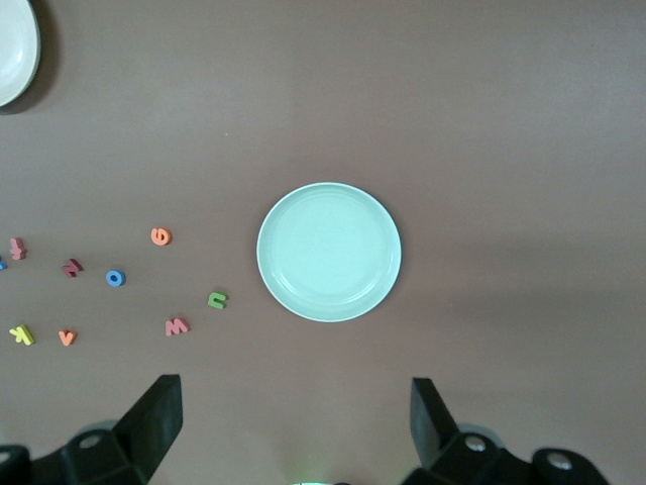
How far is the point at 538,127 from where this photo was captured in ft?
1.659

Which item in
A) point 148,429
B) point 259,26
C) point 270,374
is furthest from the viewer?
point 270,374

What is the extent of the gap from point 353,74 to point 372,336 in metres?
0.372

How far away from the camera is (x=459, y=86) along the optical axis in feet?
1.644

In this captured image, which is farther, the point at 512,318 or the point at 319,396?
the point at 319,396

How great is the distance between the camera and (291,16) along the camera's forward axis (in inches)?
19.57

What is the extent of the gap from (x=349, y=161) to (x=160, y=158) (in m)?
0.267

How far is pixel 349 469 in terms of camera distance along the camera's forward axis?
0.647m

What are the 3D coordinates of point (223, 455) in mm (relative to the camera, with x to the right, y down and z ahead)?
(-173, 359, 660)

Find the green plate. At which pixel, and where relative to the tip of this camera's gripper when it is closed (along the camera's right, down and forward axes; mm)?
[330, 252], offset (18, -48, 394)

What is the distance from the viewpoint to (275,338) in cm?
60.2

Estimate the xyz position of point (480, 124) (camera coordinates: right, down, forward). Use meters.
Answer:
(0.204, -0.156, 0.510)

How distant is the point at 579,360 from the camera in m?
0.572

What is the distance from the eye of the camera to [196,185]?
0.556 meters

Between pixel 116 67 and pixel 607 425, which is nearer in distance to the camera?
pixel 116 67

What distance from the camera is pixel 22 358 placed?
64.4cm

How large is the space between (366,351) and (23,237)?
21.84 inches

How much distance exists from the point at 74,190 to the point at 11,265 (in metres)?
0.169
